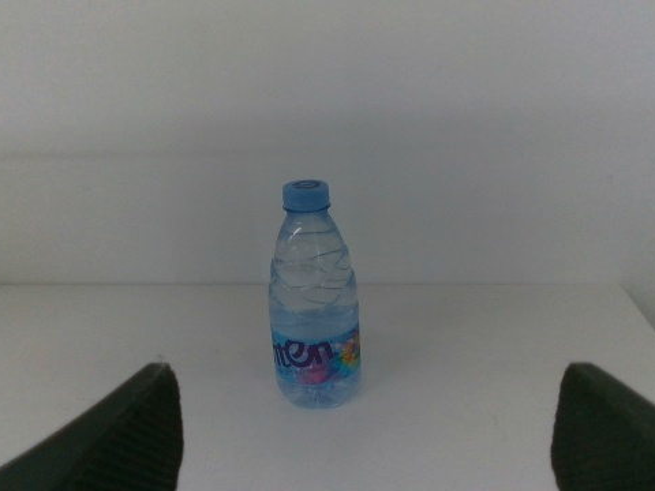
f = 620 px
<question>Along the gripper's forward direction, how far do the fingertips have left to the bottle?
a. 289 mm
b. 174 mm</question>
<answer>a. 289 mm</answer>
<question>Need the left-right offset of the bottle wrt the fingertips.
a. left: 22 mm
b. right: 22 mm</question>
<answer>a. left: 22 mm</answer>
